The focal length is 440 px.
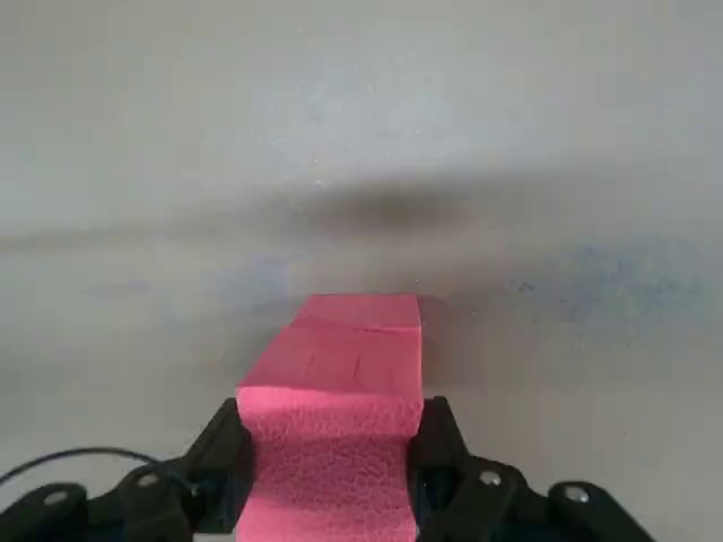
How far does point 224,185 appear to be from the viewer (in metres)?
0.243

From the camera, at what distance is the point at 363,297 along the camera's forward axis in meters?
0.244

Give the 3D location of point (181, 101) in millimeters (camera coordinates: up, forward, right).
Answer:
(94, 234, -99)

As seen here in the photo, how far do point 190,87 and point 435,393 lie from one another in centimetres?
22.2

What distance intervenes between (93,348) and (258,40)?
0.208 meters

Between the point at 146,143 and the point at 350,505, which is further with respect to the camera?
the point at 146,143

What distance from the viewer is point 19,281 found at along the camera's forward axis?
0.263 m

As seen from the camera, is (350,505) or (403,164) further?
(403,164)

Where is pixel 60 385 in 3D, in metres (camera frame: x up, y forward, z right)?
(-0.071, 0.278, -0.195)

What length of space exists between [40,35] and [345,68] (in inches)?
6.41

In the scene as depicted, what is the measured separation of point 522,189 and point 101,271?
0.811ft

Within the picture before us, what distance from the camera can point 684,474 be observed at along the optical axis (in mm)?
270

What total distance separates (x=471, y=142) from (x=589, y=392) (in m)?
0.163

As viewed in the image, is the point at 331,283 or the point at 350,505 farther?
the point at 331,283

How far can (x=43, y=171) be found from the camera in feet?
0.809

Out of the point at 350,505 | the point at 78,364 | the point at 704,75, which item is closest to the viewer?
the point at 350,505

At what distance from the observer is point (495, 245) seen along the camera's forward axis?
0.798ft

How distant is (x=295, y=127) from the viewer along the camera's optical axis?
234mm

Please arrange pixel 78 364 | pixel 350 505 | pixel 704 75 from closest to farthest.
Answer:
1. pixel 350 505
2. pixel 704 75
3. pixel 78 364

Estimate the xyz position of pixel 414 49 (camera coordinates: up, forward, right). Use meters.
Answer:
(0.116, 0.222, 0.025)

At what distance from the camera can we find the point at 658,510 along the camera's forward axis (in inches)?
10.90

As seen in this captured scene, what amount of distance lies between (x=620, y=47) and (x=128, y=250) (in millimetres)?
287

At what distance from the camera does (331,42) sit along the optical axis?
22.3 centimetres
